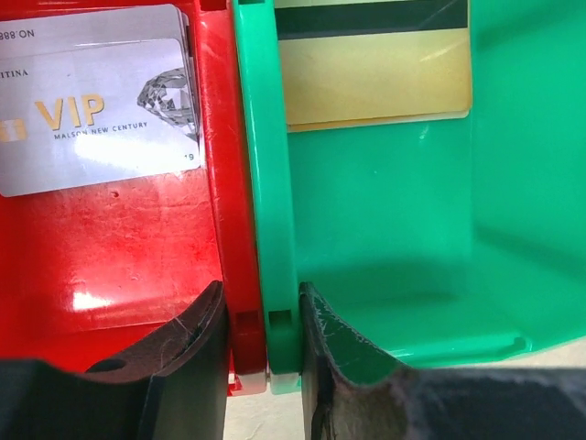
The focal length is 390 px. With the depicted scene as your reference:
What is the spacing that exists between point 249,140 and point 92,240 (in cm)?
11.7

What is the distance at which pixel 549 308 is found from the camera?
16.9cm

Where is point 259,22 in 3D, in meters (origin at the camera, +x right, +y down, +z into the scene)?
(-0.009, -0.053, 0.106)

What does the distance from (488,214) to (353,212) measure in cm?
6.8

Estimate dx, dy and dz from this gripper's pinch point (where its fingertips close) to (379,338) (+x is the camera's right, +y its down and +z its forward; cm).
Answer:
(4.8, 2.6, 2.7)

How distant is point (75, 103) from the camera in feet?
0.557

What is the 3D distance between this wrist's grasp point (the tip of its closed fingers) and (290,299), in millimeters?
31

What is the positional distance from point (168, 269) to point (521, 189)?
0.552 feet

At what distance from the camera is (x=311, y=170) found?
0.638 feet

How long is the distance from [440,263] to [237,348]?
0.447 feet

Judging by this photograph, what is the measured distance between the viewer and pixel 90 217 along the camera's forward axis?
18.4cm

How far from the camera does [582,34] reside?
5.51 inches

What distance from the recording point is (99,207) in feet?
0.603

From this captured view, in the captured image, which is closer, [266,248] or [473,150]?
[266,248]

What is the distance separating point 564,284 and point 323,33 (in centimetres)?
14.7

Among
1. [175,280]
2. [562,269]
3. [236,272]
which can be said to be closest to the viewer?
[236,272]

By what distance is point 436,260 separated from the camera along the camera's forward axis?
0.212 meters

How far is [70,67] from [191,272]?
0.105 meters

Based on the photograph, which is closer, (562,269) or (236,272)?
(236,272)

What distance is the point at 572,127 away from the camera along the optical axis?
0.485 ft

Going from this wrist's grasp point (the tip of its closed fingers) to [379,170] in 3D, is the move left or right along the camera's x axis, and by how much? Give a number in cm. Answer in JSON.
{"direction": "right", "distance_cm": 5.4}

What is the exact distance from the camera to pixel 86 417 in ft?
0.132

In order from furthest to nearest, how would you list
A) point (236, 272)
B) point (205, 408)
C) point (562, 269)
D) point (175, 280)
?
point (175, 280)
point (562, 269)
point (236, 272)
point (205, 408)

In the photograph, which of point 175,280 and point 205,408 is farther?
point 175,280

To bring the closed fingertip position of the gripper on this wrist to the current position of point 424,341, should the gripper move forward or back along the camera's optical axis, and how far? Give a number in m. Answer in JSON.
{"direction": "forward", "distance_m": 0.027}

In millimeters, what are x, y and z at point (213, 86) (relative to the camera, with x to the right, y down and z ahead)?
(-22, -37, 108)

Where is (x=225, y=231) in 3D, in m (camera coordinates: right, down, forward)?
(-0.019, 0.003, 0.113)
